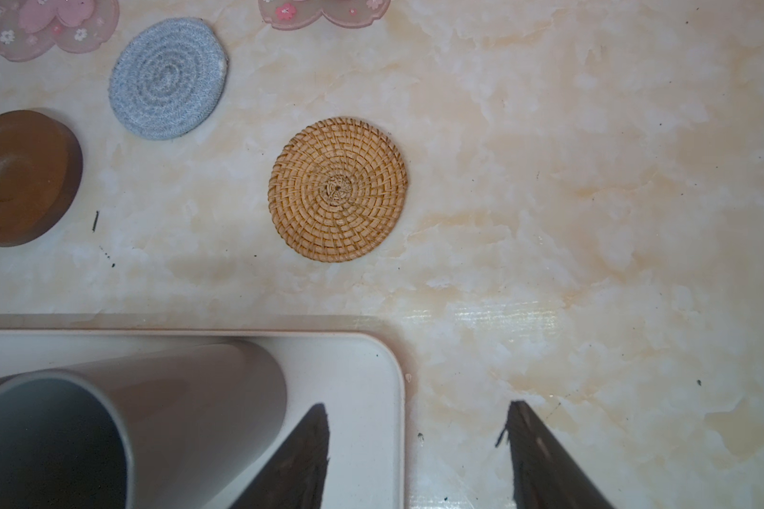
**Question:** What is the current distance between the fingertips and the translucent pink flower coaster at pixel [357, 2]? Answer in m.
**Answer:** approx. 0.311 meters

**Question:** How close are the fingertips to the rattan coaster at pixel [338, 178], distance-wise? Answer in m.
**Answer:** approx. 0.188 meters

